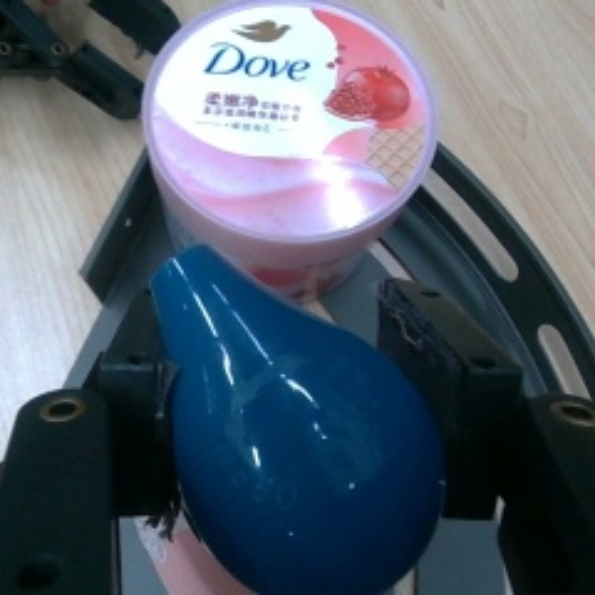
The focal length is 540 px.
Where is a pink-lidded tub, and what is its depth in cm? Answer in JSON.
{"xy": [288, 117], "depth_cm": 17.4}
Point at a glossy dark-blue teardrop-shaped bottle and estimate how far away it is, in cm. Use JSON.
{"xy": [311, 464], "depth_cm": 6.9}
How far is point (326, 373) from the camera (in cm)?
7.7
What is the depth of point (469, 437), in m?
0.076
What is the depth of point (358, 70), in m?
0.181
